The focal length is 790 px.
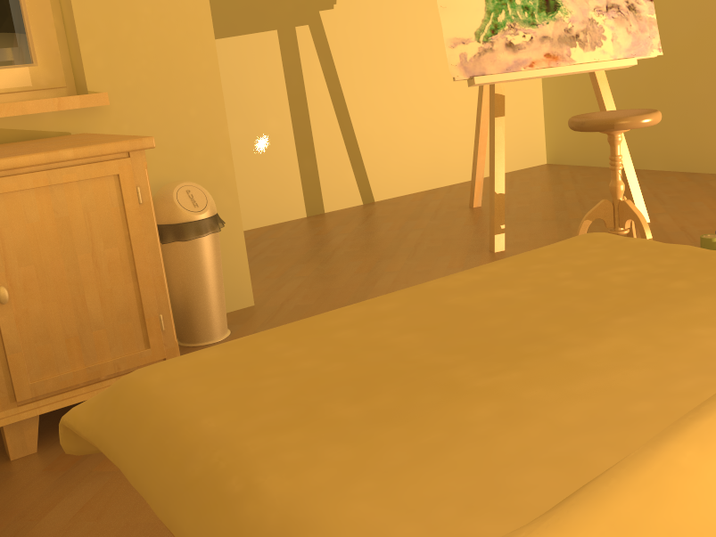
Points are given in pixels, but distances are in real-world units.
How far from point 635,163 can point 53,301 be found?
13.2 feet

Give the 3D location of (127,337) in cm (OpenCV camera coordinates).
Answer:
(-59, 18, 206)

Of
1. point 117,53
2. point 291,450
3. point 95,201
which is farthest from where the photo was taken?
point 117,53

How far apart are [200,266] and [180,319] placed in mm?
194

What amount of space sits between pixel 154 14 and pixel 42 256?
1093mm

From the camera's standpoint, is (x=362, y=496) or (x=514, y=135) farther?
(x=514, y=135)

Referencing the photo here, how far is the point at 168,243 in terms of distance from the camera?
2.52 meters

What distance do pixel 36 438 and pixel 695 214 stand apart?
9.68 feet

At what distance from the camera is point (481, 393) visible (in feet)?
3.24

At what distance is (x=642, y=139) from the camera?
16.1ft

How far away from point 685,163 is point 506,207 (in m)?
1.28

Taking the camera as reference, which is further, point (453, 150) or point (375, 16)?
point (453, 150)

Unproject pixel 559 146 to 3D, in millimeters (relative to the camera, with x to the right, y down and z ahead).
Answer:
(1425, -863, 5520)

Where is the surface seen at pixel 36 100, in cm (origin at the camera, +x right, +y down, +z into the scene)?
(-98, -52, 244)

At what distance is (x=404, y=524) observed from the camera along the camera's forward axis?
735 mm

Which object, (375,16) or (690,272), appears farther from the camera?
(375,16)

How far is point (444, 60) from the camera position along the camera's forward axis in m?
5.03

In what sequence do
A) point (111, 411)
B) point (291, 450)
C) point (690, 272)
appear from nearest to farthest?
point (291, 450) → point (111, 411) → point (690, 272)

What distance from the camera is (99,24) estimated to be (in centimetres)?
255

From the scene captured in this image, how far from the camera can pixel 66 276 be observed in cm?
195

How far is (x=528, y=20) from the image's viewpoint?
3.32 m

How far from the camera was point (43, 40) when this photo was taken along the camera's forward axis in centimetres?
258

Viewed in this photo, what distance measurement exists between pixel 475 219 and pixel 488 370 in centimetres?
305
